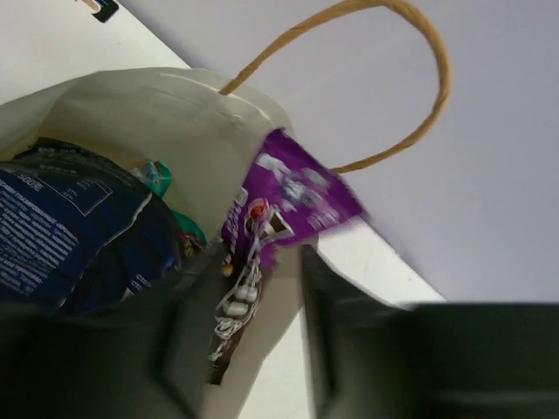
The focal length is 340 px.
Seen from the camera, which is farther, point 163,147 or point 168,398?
point 163,147

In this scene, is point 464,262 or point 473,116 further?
point 464,262

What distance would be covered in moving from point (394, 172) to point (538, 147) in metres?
0.17

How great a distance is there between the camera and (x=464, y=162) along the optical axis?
0.42 meters

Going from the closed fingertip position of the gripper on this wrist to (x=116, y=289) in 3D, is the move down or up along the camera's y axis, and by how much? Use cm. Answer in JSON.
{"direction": "down", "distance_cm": 2.0}

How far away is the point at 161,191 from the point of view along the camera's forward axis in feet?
0.83

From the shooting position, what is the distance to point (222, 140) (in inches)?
9.21

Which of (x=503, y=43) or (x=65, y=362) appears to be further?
(x=503, y=43)

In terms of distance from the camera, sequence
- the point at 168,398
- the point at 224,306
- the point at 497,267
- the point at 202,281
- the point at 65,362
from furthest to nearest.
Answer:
the point at 497,267, the point at 224,306, the point at 202,281, the point at 168,398, the point at 65,362

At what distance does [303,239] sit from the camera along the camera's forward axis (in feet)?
0.40

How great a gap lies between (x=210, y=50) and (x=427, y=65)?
0.26m

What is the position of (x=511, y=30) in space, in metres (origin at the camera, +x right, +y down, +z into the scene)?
(0.196, -0.150, 0.279)

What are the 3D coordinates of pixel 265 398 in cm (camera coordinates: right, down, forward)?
(-1.0, 25.6, 47.0)

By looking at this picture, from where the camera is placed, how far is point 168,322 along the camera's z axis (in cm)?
7.3

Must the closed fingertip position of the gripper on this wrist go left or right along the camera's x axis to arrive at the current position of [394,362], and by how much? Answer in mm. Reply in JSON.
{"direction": "right", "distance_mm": 19}

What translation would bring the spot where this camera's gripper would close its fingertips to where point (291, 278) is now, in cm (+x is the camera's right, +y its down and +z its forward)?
(1.6, 2.1, 5.2)

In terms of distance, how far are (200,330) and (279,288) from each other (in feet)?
0.34

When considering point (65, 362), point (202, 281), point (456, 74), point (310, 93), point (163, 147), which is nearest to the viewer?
point (65, 362)

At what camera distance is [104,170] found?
206 millimetres

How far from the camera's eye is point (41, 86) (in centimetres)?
34.8

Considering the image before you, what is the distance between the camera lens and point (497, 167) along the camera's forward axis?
401mm

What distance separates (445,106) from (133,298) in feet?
1.24

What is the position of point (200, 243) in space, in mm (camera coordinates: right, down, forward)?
(-55, 23, 260)

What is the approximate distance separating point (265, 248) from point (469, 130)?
34.7cm

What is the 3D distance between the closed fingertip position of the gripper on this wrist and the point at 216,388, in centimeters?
7.8

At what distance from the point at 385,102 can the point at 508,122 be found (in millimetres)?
126

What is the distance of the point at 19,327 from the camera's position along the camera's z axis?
3.5 centimetres
